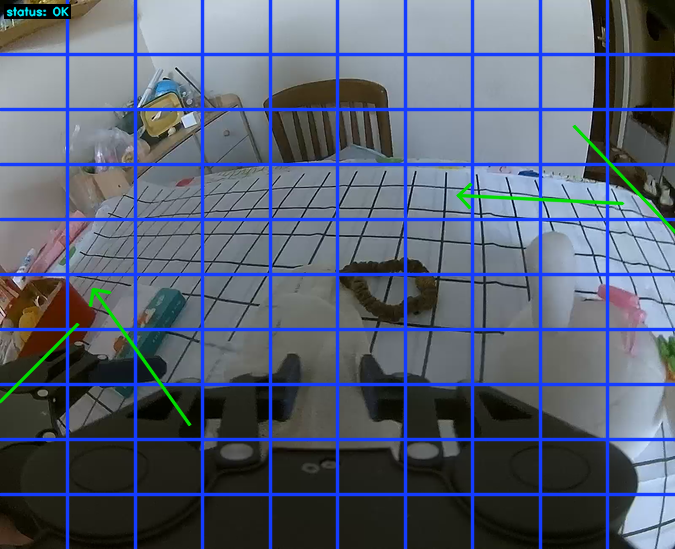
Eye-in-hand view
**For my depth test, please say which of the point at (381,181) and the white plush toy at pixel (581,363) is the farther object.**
the point at (381,181)

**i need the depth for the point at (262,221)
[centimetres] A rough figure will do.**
36 cm

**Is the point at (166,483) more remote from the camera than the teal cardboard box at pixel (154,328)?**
no

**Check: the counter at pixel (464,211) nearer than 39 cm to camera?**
yes

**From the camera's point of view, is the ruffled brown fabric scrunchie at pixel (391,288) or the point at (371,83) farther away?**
the point at (371,83)

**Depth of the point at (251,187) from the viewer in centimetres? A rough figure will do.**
43 cm

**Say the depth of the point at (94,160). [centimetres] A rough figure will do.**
64 cm

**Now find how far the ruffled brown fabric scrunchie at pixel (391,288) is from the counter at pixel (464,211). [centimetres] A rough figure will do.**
13 cm

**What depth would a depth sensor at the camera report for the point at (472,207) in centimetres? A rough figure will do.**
29 cm

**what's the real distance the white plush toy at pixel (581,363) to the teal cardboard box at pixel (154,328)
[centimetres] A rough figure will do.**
30 cm

